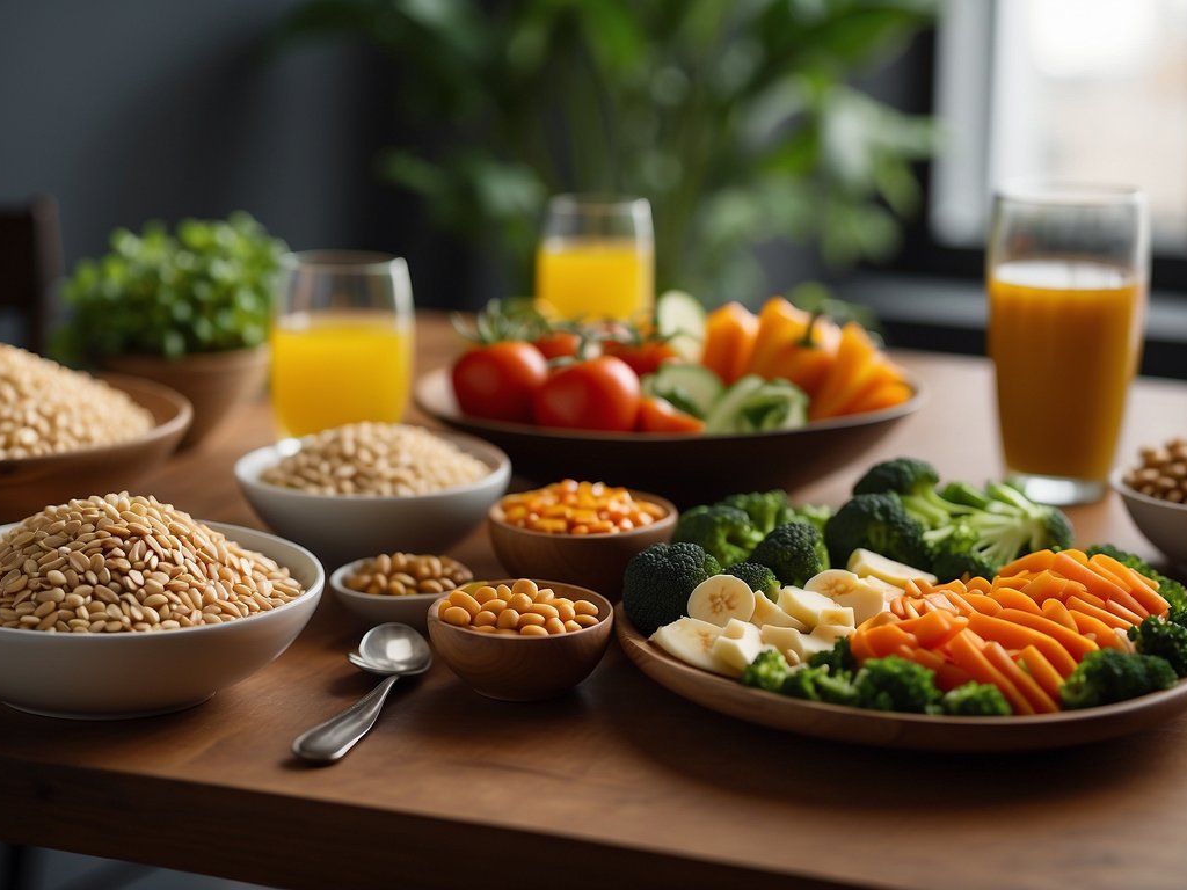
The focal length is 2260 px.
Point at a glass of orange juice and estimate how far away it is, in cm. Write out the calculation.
Position in the image: (1064, 329)
Edges: (1058, 503), (1071, 188)
Span in the image = sqrt((1071 - 1058)^2 + (503 - 188)^2) = 315 px
Real span: about 18.1 cm
Distance from the camera = focal length * real span / span in the image = 2260 * 18.1 / 315 = 129.9 cm
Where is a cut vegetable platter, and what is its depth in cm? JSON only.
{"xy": [920, 726], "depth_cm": 89.1}
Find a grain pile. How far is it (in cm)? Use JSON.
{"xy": [106, 573], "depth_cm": 95.3}
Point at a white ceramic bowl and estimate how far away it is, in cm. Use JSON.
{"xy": [106, 656], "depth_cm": 91.9}
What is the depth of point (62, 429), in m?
1.191
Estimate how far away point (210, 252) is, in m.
1.483
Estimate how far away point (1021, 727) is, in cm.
88.9
